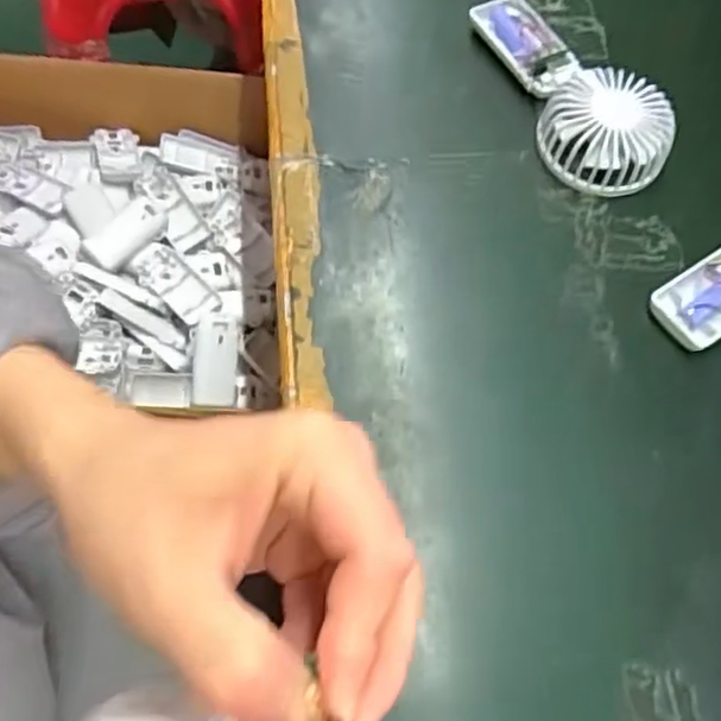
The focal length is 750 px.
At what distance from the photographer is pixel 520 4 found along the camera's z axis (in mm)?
560

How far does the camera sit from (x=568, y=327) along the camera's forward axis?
0.454 meters

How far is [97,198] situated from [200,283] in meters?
0.152

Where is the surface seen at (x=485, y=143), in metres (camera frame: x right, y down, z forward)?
(0.087, -0.152, 0.527)

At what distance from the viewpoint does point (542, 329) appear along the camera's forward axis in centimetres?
45.3

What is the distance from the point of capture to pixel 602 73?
20.08 inches

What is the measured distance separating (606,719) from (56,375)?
0.979ft

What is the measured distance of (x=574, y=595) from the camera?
385 mm

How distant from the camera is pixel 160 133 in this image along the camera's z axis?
87.8 cm

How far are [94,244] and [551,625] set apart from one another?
607mm

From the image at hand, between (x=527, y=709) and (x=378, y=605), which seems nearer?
(x=378, y=605)

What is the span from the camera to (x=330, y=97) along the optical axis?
54.0cm

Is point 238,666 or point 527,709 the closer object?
point 238,666

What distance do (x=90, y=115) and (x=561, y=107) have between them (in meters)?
0.579

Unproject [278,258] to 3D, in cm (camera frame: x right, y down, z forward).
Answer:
(-5.2, -6.5, 48.2)

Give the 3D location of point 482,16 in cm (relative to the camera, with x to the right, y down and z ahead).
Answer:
(9.0, -25.3, 55.8)

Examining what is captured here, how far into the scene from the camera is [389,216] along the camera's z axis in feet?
1.627

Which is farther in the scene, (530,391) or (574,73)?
(574,73)

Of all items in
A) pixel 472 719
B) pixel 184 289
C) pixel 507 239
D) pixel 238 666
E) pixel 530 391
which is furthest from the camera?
pixel 184 289

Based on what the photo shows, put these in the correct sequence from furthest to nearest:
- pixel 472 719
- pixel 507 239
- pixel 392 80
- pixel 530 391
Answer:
pixel 392 80, pixel 507 239, pixel 530 391, pixel 472 719

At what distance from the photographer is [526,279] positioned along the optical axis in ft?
1.561

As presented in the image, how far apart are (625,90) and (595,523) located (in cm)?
28.9

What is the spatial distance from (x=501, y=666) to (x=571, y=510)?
0.093 meters
